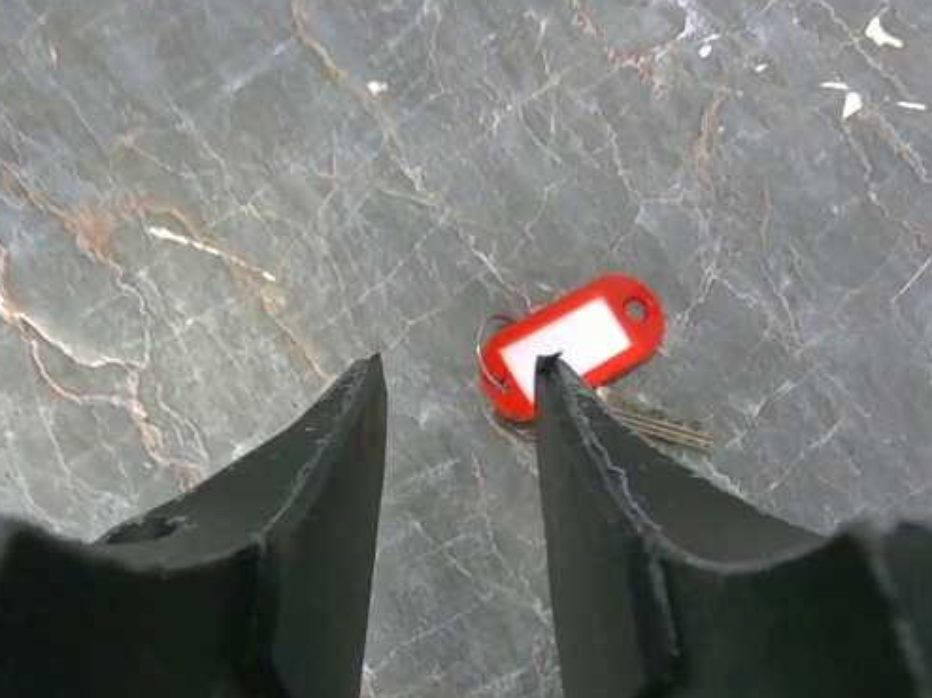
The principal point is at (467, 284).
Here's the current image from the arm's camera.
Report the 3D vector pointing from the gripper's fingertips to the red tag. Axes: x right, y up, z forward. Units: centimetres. (3.4, 0.6, 4.4)
